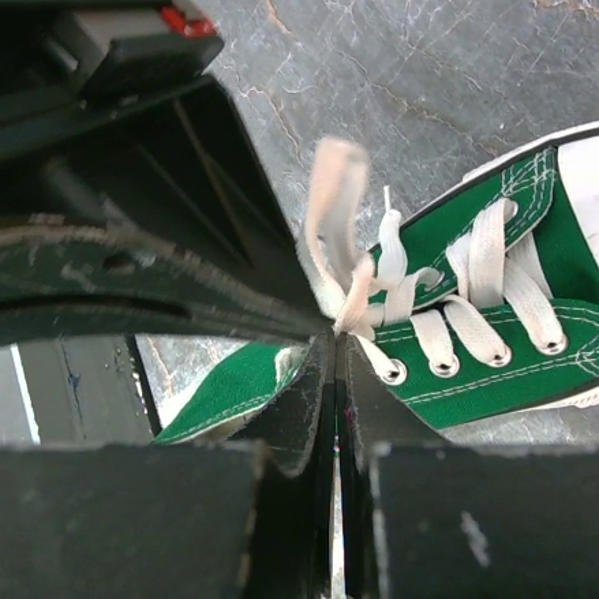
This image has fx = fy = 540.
Question: To grab the green canvas sneaker, should the operator jog the gripper to the right or left, as seen in the camera image?
Answer: right

Question: To get the green canvas sneaker farther from the gripper, should someone slide it left or right in the camera image?
Answer: right

